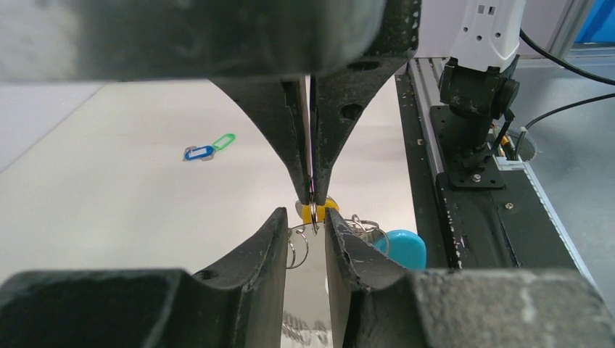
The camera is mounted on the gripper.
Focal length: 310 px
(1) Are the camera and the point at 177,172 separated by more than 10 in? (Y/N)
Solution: Y
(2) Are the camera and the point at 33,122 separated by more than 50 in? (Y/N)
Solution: N
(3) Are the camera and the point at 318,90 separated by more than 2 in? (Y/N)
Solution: Y
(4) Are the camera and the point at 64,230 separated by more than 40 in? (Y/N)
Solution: N
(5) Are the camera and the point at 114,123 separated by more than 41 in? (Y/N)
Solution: N
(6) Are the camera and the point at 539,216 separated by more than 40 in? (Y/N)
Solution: N
